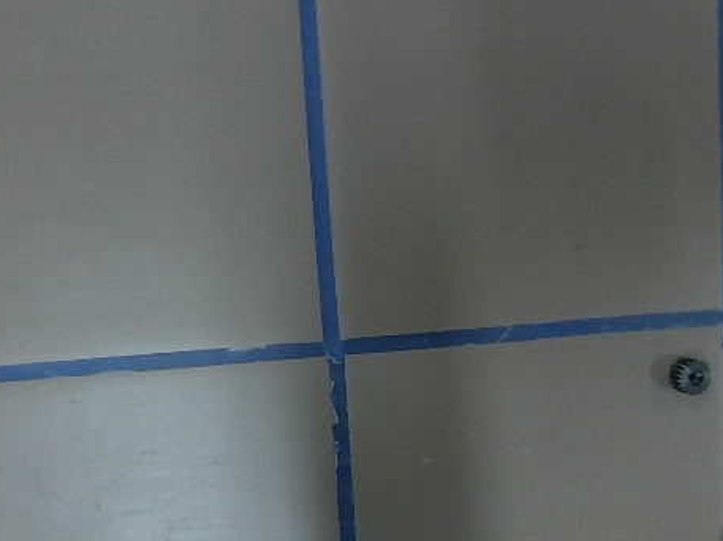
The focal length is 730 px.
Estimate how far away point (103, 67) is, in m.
0.43
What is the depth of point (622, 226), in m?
0.44
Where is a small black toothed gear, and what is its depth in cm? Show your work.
Position in the image: (690, 372)
Edges: (670, 376), (711, 376)
Span in pixels = 711 - 670 = 41 px
Real span: about 2.4 cm
Distance = focal length * real span / span in pixels = 730 * 2.4 / 41 = 42.7 cm
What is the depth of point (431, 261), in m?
0.44
